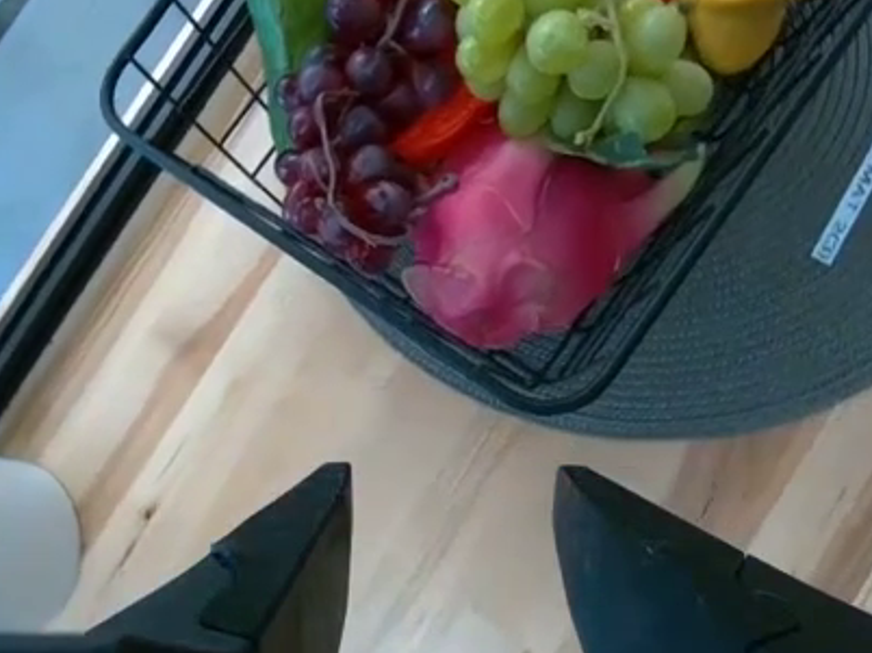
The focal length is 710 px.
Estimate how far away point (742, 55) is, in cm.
30.6
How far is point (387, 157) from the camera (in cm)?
27.0
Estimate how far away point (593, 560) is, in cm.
9.0
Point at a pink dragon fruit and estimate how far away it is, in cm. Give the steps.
Location: (539, 228)
Edge pixels: (459, 150), (614, 279)
Size in pixels = √((614 - 459)² + (279 - 150)²) = 202 px
True size ≈ 8.0 cm
Depth = focal length · true size / size in pixels = 710 · 8.0 / 202 = 28.1 cm
